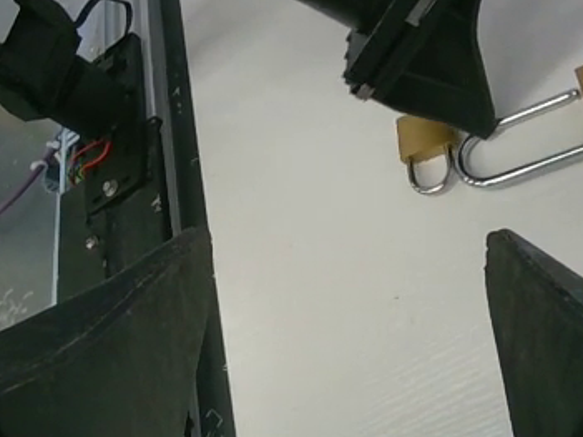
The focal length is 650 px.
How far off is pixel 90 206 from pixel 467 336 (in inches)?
14.61

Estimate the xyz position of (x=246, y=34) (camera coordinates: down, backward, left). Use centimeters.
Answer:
(-16.3, -56.9, 3.9)

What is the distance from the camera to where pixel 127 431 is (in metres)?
0.10

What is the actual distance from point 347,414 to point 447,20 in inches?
8.66

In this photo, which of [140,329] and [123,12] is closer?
[140,329]

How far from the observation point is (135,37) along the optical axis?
0.66 metres

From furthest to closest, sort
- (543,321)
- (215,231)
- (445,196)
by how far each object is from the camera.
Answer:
(215,231)
(445,196)
(543,321)

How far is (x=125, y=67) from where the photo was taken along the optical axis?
643 mm

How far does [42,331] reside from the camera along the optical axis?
0.09 m

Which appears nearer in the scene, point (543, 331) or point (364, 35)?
point (543, 331)

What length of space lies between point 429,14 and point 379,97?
0.05m

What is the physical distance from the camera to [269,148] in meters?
0.49

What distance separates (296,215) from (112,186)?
0.20 m

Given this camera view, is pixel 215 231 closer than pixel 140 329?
No

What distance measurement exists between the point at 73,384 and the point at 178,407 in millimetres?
48

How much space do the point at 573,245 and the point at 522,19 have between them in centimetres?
15.8

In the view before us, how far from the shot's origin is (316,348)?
401 millimetres

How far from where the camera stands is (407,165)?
0.40m

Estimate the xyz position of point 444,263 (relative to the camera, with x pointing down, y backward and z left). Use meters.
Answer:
(0.025, -0.367, -0.087)

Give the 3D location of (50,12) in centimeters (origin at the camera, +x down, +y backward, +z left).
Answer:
(-16.6, -52.7, 19.3)

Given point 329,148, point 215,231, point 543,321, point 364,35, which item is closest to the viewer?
point 543,321

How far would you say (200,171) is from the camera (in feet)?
1.77

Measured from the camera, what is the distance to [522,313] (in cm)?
11.4
